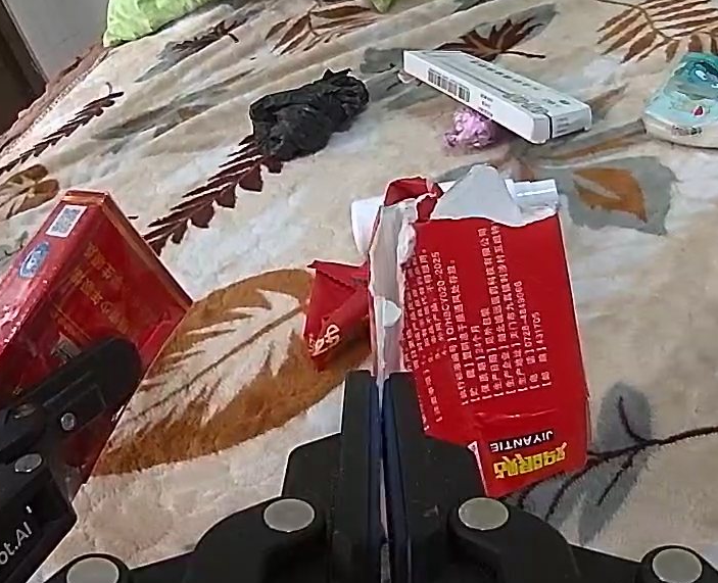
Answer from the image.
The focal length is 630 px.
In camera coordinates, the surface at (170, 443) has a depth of 247 mm.
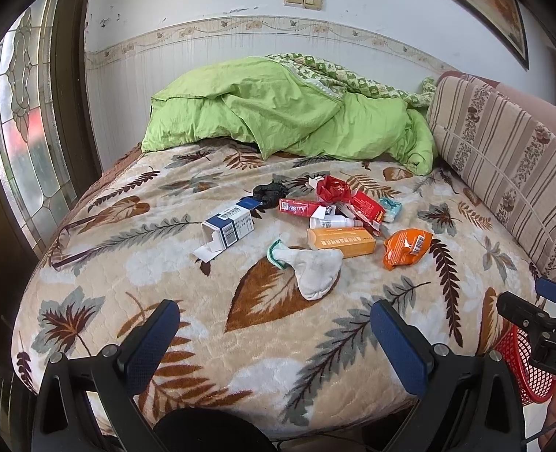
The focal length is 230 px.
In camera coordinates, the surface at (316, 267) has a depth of 248 mm.
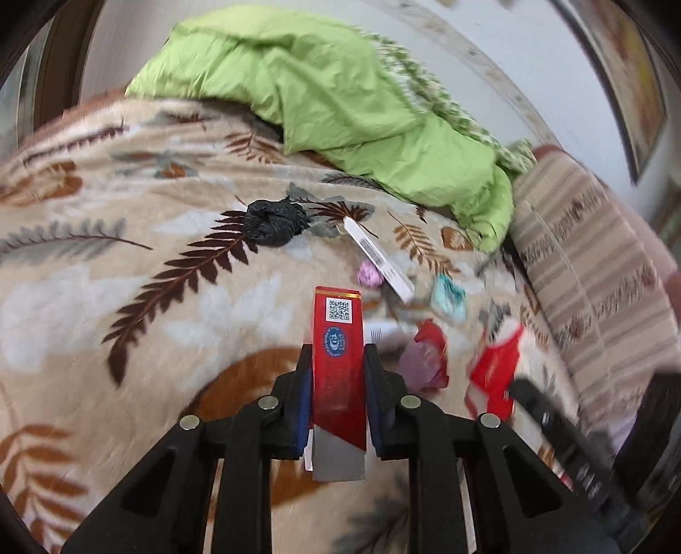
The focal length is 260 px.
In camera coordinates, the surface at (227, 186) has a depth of 288 mm.
